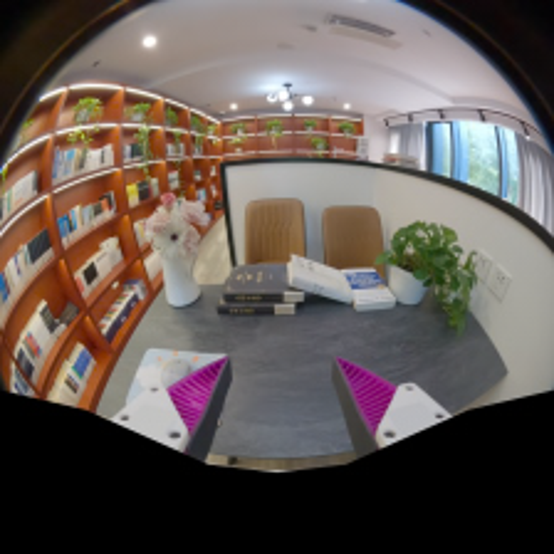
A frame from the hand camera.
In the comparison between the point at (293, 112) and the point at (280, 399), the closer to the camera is the point at (280, 399).
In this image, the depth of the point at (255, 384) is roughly 43cm.
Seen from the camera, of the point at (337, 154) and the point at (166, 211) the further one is the point at (337, 154).
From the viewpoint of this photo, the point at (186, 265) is 65cm away.
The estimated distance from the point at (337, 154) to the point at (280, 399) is 485cm.
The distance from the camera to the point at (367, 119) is 346cm.
